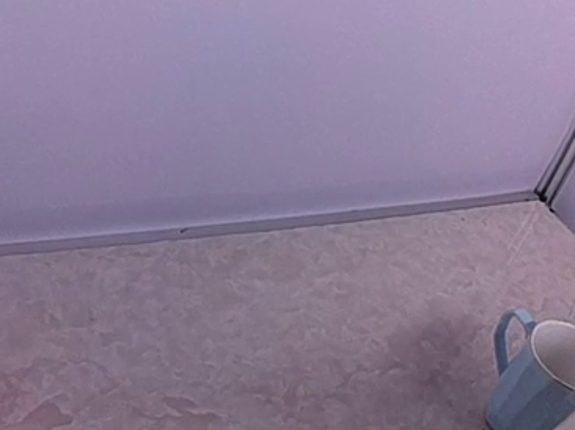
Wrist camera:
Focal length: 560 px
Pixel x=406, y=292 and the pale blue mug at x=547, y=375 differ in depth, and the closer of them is the pale blue mug at x=547, y=375.
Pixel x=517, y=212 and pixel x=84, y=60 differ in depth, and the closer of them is pixel x=84, y=60.
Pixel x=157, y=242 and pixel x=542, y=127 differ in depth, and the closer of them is pixel x=157, y=242.
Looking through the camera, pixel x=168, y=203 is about 60.9 cm away.
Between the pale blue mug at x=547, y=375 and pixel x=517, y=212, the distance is 45.5 cm.
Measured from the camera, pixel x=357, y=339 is 54.7 cm away.
